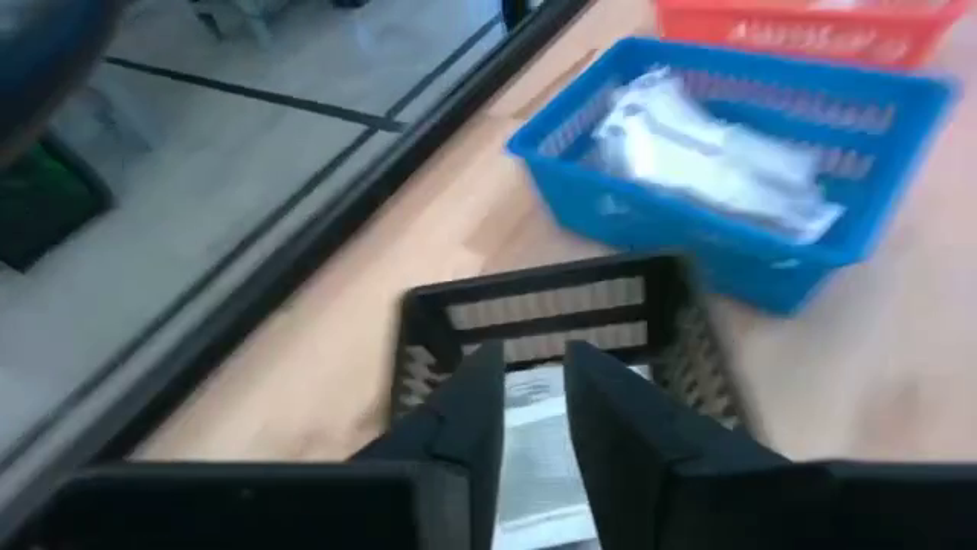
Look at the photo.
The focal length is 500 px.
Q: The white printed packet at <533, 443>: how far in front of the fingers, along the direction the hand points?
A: 5.9 centimetres or so.
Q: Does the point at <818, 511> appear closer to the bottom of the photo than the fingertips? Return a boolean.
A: True.
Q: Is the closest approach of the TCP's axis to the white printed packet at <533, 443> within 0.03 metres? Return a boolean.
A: False
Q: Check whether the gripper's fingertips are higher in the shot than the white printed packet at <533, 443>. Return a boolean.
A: True.
